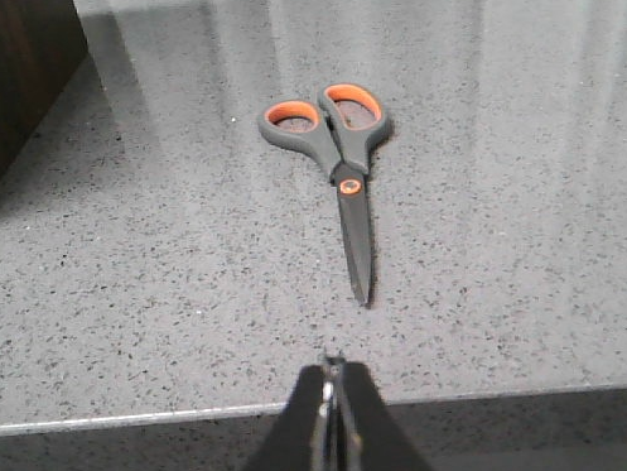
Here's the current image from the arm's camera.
<question>The scissors located at (323, 133), left or right of the fingertips, and how much, in metres?</question>
<answer>left by 0.004</answer>
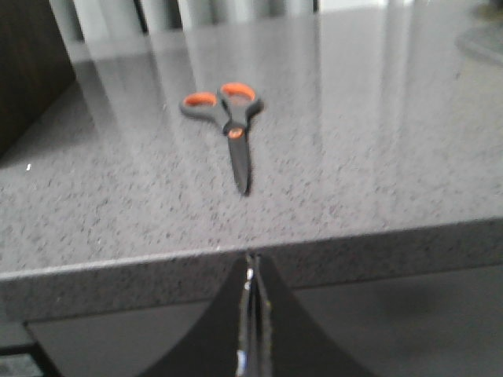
<question>The scissors located at (229, 107), left or right of the fingertips, and how much, in metres?</question>
<answer>left by 0.020</answer>
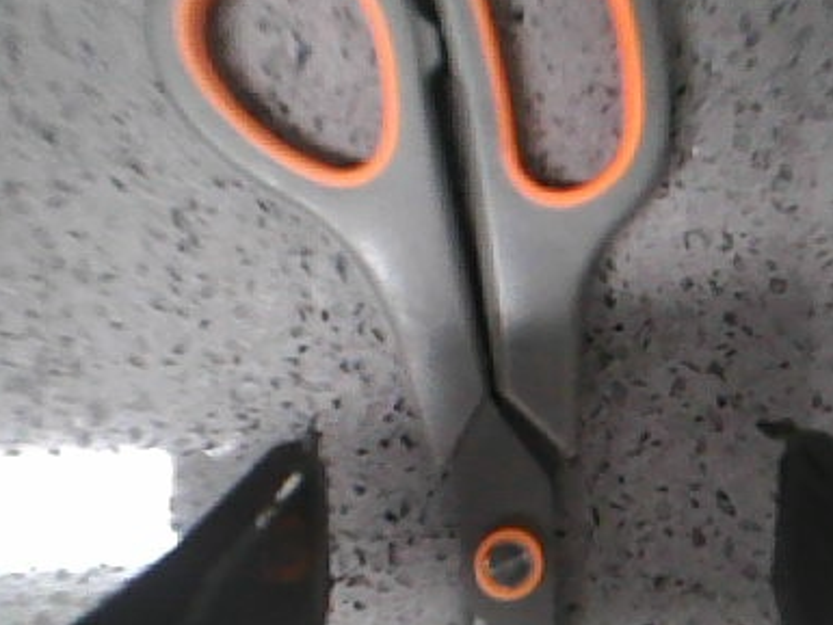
<question>The scissors, left or right of the fingertips, and how much, in metres?</question>
<answer>left by 0.012</answer>
